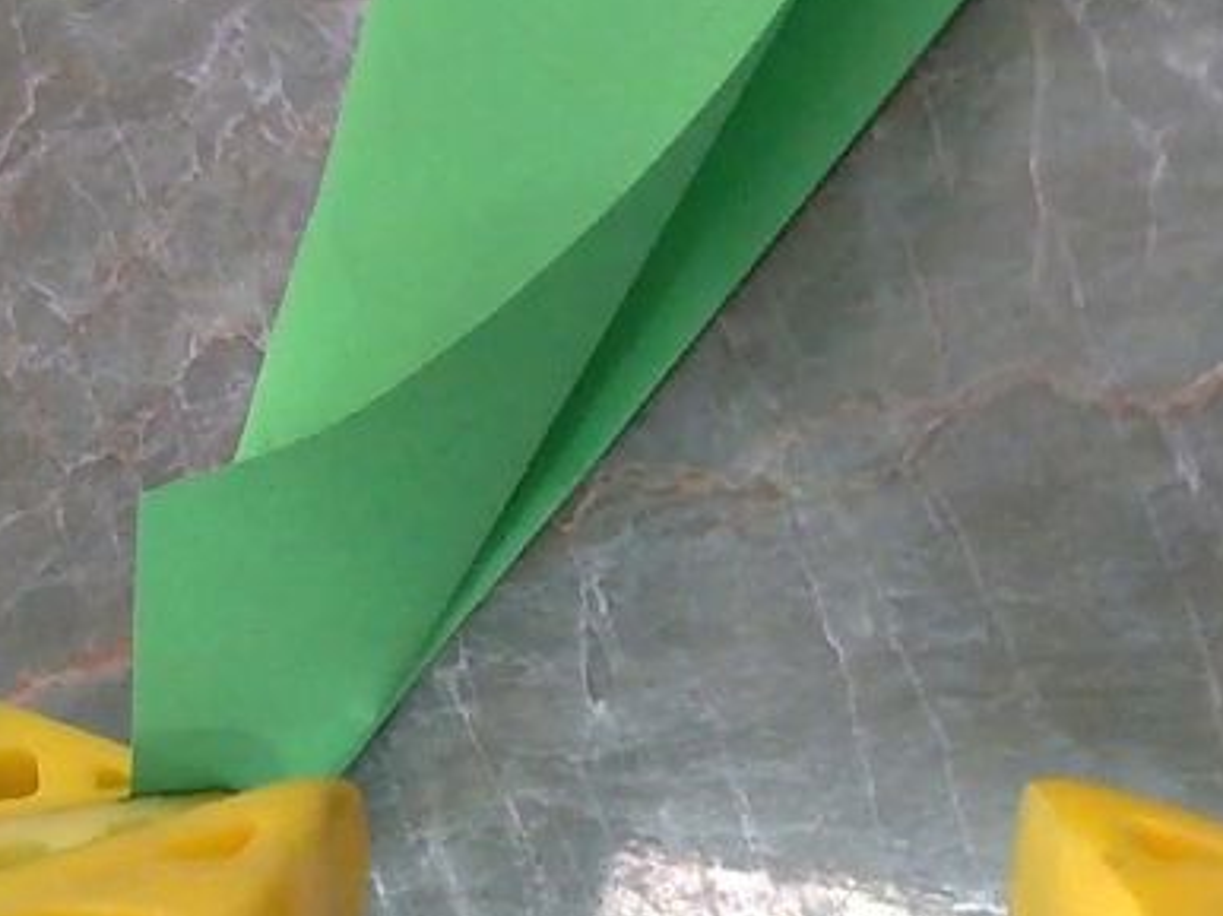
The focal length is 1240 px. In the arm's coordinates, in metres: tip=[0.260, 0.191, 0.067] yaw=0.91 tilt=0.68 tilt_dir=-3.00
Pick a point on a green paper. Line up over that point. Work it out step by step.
Green paper: at (644, 20)
Spot straight below the gripper: (925, 688)
Gap right in the image ≈ -0.034 m
Gap up in the image ≈ 0.078 m
Image right, in the arm's axes = (cos(yaw), sin(yaw)) = (cos(0.91), sin(0.91)) = (0.614, 0.790)
Image up, in the arm's axes = (-sin(yaw), cos(yaw)) = (-0.790, 0.614)
Move = gap right × image right + gap up × image up = -0.034 × (0.614, 0.790) + 0.078 × (-0.790, 0.614) = (-0.082, 0.021) m
New position = tip + move = (0.260, 0.191) + (-0.082, 0.021) = (0.178, 0.212) m
Distance to move = √((-0.082)² + 0.021²) = 0.085 m
Already lined up (within 0.02 m)? 0.085 ≥ 0.02, so no
